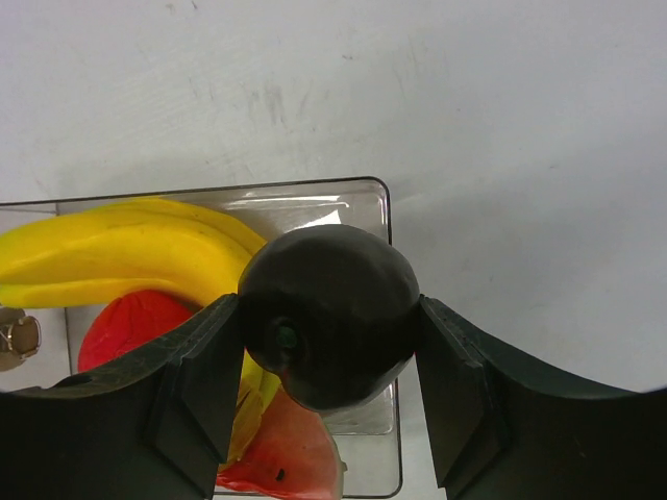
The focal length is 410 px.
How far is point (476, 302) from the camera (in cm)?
24.6
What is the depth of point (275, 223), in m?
0.257
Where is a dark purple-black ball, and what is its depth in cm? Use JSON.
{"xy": [328, 316], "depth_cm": 11.8}
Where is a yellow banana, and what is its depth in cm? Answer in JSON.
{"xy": [116, 255], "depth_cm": 20.1}
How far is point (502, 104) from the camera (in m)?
0.239
